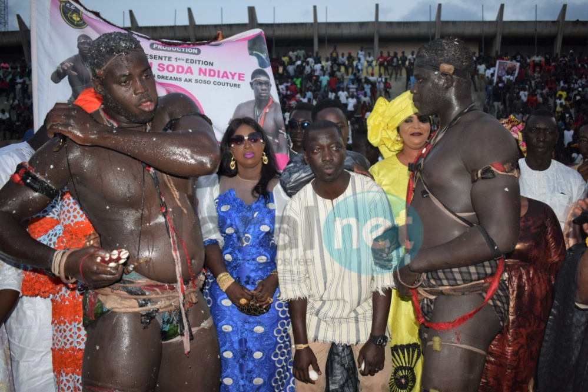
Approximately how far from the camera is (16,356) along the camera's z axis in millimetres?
3639

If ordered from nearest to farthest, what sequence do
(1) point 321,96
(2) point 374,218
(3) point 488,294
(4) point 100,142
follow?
(4) point 100,142, (3) point 488,294, (2) point 374,218, (1) point 321,96

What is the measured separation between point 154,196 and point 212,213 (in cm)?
126

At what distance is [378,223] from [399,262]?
1.13ft

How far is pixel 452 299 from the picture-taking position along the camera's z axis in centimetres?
269

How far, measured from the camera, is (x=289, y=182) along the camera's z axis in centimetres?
378

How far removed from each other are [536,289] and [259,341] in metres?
2.00

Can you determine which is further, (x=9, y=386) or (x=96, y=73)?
(x=9, y=386)

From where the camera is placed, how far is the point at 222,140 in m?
4.02

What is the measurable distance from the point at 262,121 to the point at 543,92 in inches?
984

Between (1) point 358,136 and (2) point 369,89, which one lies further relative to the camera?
(2) point 369,89

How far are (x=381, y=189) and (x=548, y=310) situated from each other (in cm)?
151

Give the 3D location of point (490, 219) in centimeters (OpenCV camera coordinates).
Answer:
(94, 11, 246)

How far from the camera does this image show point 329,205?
134 inches

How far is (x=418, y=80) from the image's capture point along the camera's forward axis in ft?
9.64

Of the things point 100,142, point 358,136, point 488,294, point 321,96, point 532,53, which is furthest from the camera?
point 532,53

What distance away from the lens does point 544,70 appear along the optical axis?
97.1 ft

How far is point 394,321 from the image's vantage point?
4.01 m

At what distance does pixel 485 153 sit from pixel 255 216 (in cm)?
178

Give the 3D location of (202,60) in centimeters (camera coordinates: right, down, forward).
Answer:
(-100, -147, 559)

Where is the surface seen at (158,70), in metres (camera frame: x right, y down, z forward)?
(-1.44, -1.33, 5.47)

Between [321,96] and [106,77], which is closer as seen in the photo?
[106,77]

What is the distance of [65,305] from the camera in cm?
348
